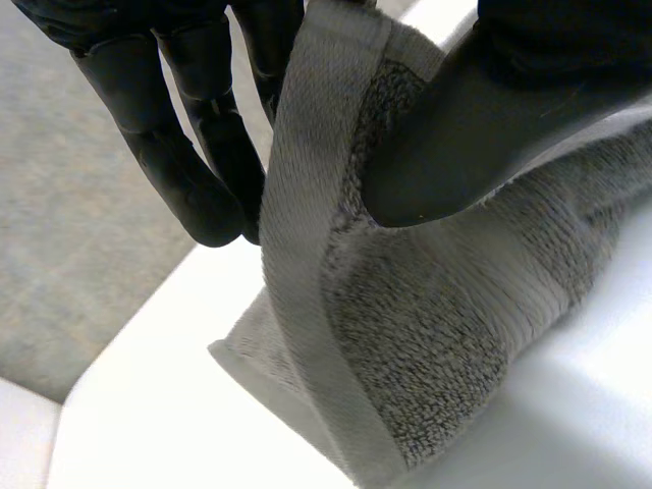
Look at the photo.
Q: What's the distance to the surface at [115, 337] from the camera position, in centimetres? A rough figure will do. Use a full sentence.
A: The estimated depth of the surface at [115, 337] from the camera is 61cm.
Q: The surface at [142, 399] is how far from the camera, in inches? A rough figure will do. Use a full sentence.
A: The surface at [142, 399] sits 16in from the camera.
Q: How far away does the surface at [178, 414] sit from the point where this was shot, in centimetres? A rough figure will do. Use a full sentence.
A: Measured from the camera, the surface at [178, 414] is 34cm away.
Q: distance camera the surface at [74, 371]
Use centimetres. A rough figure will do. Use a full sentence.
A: The range from the camera to the surface at [74, 371] is 59cm.
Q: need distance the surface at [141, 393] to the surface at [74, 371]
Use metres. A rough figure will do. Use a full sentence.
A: The surface at [74, 371] lies at a distance from the surface at [141, 393] of about 0.24m.
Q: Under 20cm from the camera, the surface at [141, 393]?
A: No.
